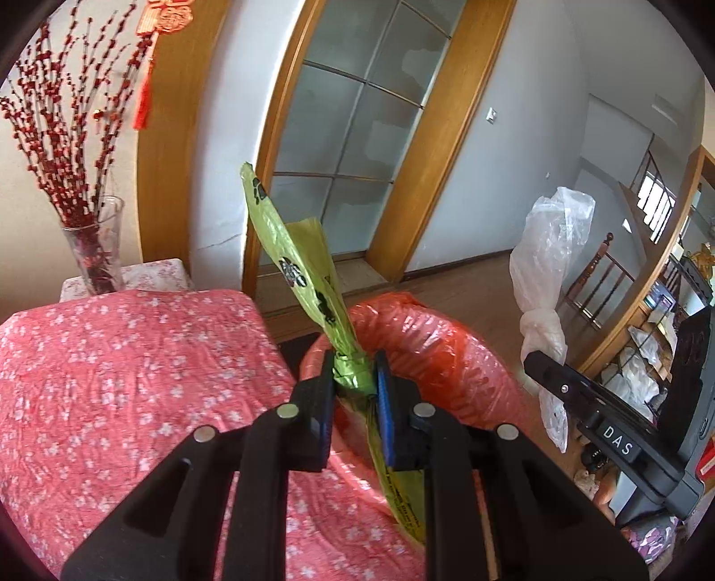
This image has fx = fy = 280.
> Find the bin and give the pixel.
(452,357)
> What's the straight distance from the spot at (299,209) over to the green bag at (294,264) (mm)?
1311 mm
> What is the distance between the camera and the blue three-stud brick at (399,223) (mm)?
Not in the image
